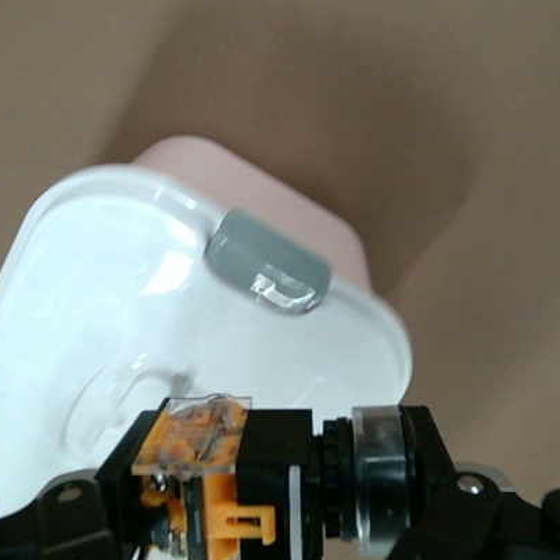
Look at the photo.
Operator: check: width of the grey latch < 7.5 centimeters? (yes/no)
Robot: yes
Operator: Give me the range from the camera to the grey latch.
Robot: The grey latch is at a depth of 26.6 centimeters.
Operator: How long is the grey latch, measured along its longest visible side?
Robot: In real life, the grey latch is about 6.3 centimeters long.
